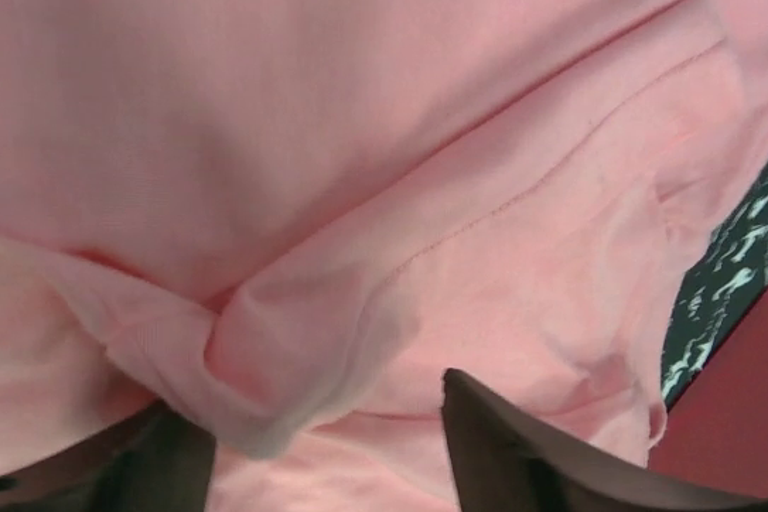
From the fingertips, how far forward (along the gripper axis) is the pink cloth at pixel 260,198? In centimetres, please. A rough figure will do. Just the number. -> 2
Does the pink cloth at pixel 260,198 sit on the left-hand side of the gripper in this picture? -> yes
